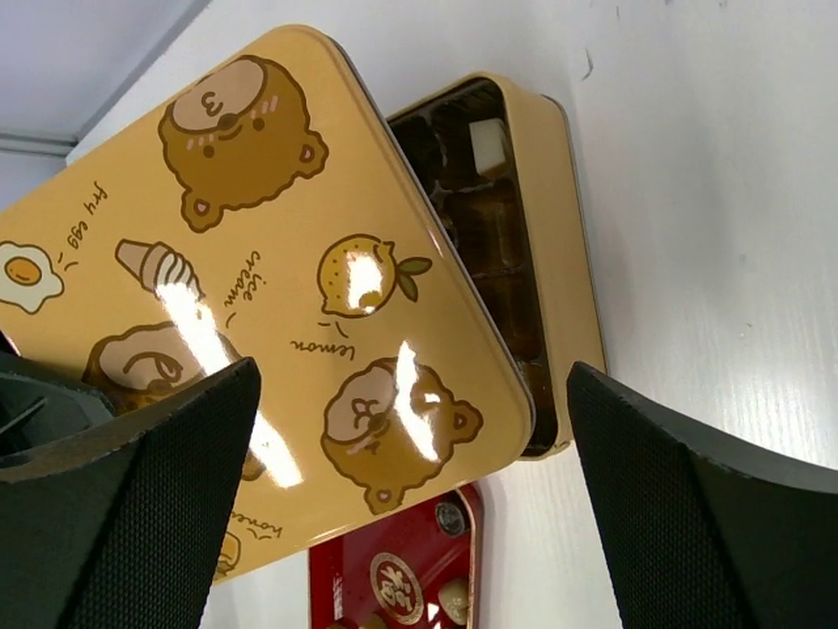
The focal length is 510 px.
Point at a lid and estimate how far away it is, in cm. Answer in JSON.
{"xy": [254, 222], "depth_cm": 19.2}
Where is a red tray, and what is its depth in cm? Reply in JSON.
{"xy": [388, 569], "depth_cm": 39.1}
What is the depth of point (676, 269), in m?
0.24
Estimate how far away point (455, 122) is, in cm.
25.8
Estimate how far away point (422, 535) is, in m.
0.36
